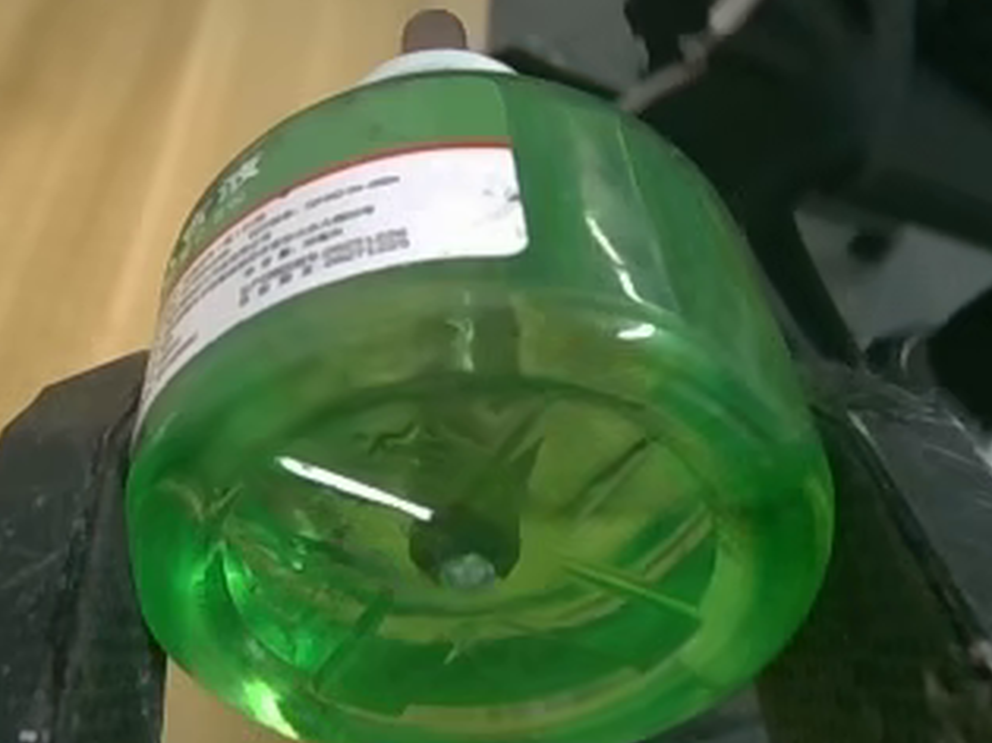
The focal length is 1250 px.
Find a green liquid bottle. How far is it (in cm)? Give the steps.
Pixel: (480, 492)
Opposite edges: (151, 353), (828, 486)
Size in the image = sqrt((828 - 151)**2 + (486 - 353)**2) = 690 px
Physical size ~ 4.1 cm
Distance = focal length * physical size / size in the image = 1250 * 4.1 / 690 = 7.4 cm
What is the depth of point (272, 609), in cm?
7.9
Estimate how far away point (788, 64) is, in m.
0.874
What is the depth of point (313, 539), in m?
0.076
